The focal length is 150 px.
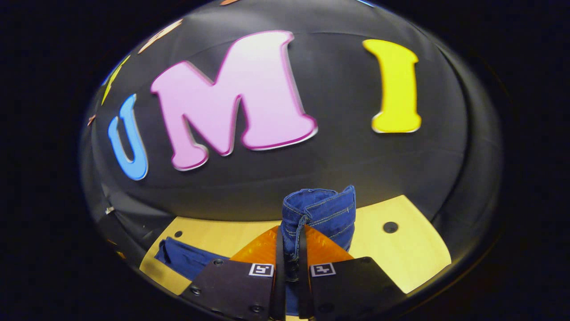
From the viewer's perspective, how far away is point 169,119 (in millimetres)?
237

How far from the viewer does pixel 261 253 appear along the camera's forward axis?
0.244 ft

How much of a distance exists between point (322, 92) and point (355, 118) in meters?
0.09

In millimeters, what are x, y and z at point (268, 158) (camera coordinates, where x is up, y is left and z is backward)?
(11, 35, -284)

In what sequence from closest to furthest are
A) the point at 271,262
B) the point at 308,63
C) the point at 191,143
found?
the point at 271,262, the point at 308,63, the point at 191,143

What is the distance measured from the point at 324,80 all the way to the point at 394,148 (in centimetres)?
23.5

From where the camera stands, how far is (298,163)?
0.29 meters

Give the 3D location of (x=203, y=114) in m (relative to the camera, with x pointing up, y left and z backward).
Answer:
(0.113, 0.167, -0.236)

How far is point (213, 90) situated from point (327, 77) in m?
0.21

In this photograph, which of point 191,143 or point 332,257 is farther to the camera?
point 191,143

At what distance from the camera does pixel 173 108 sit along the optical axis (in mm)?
224

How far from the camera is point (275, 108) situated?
9.14 inches

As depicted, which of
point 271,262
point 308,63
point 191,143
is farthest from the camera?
point 191,143

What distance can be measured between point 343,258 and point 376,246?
0.29 m

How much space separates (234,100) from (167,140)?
222 mm

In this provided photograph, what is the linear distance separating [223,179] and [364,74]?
40.1 cm

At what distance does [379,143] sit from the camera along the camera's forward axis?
0.26 m

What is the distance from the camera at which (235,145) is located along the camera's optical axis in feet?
0.88

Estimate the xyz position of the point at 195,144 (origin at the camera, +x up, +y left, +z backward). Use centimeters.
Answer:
(5.0, 20.2, -27.0)

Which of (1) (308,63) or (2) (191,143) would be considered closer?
(1) (308,63)

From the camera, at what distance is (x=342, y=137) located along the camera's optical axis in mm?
256

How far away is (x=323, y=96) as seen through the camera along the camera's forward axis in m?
0.22

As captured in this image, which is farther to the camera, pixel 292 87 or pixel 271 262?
pixel 292 87
